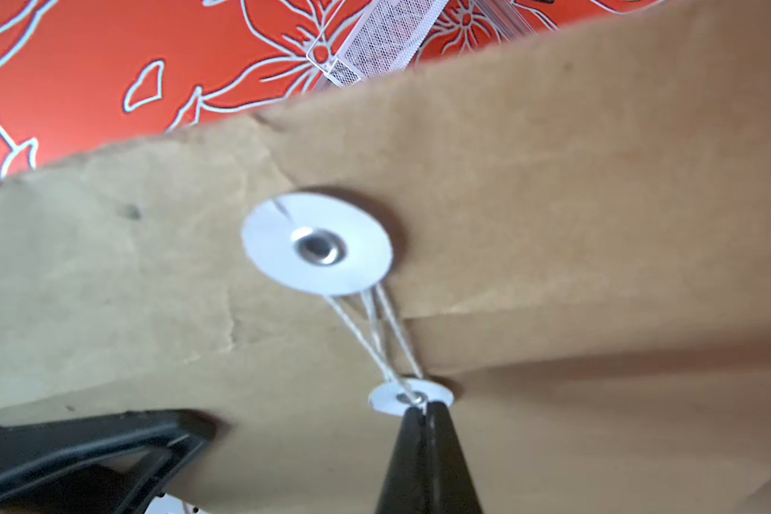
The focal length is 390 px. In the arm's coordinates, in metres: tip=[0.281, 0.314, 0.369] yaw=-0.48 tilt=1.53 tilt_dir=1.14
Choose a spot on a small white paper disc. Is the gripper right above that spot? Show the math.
Small white paper disc: at (386, 399)
Where the gripper would land: (429, 425)
Offset right in the image ~ -0.020 m
Offset up in the image ~ 0.018 m
Image right, in the arm's axes = (cos(yaw), sin(yaw)) = (cos(-0.48), sin(-0.48)) = (0.887, -0.462)
Image up, in the arm's axes = (-sin(yaw), cos(yaw)) = (0.462, 0.887)
Move = offset right * image right + offset up * image up = -0.020 * (0.887, -0.462) + 0.018 * (0.462, 0.887) = (-0.009, 0.025) m
Target = tip + move = (0.281, 0.314) + (-0.009, 0.025) = (0.272, 0.339) m
Length of the move = sqrt((-0.009)**2 + 0.025**2) = 0.027 m
Lined up (within 0.02 m)? 0.027 >= 0.02, so no
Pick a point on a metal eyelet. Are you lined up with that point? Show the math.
Metal eyelet: at (317, 246)
Where the gripper would land: (429, 425)
Offset right in the image ~ 0.021 m (as if seen from straight overhead; perspective puts the point's pixel left of the landing spot)
Offset up in the image ~ 0.003 m
Image right, in the arm's axes = (cos(yaw), sin(yaw)) = (cos(-0.48), sin(-0.48)) = (0.887, -0.462)
Image up, in the arm's axes = (-sin(yaw), cos(yaw)) = (0.462, 0.887)
Move = offset right * image right + offset up * image up = 0.021 * (0.887, -0.462) + 0.003 * (0.462, 0.887) = (0.020, -0.007) m
Target = tip + move = (0.281, 0.314) + (0.020, -0.007) = (0.301, 0.307) m
Length of the move = sqrt(0.020**2 + (-0.007)**2) = 0.021 m
Lined up (within 0.02 m)? 0.021 >= 0.02, so no
